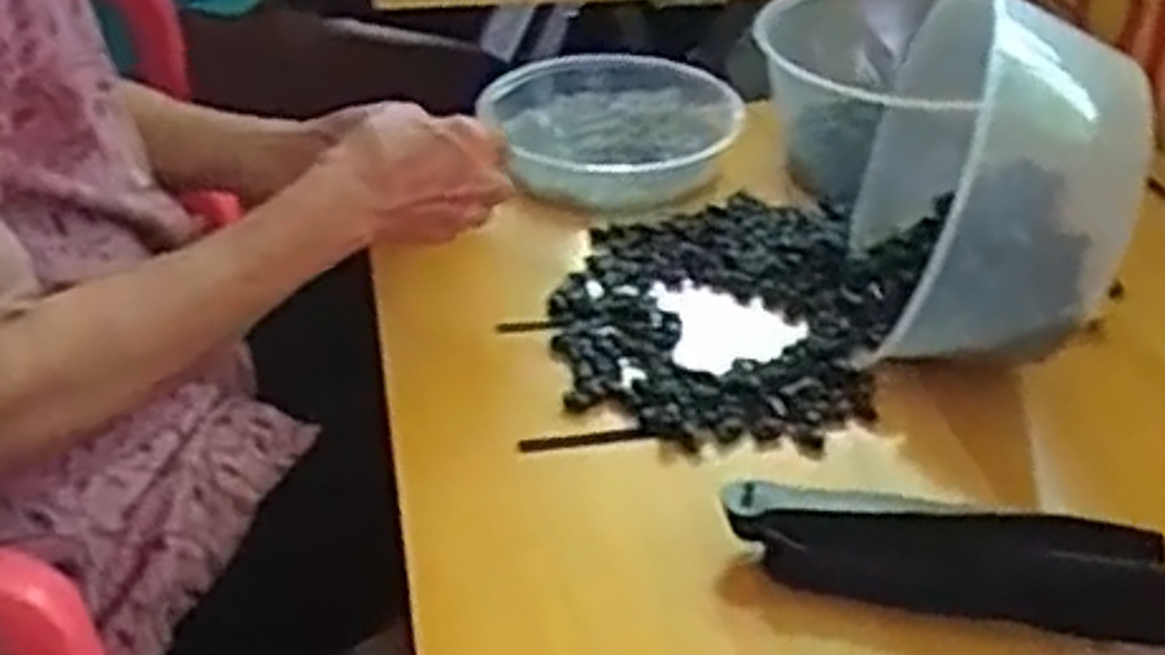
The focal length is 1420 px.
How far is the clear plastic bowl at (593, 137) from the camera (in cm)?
104.8
